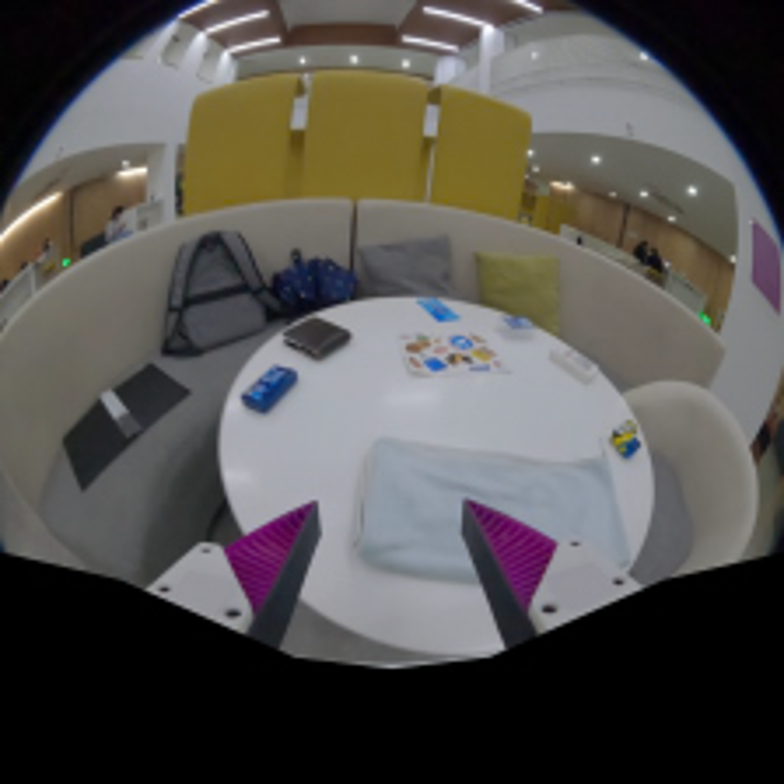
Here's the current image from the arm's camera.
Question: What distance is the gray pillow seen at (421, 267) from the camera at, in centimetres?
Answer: 124.1 centimetres.

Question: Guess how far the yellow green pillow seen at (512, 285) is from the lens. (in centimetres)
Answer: 125.1 centimetres.

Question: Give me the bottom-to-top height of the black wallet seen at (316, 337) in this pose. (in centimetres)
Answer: 2.4 centimetres.

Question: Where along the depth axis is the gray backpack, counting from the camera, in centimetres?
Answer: 96.2 centimetres.

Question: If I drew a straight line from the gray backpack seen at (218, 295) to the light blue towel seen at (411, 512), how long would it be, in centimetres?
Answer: 103.8 centimetres.

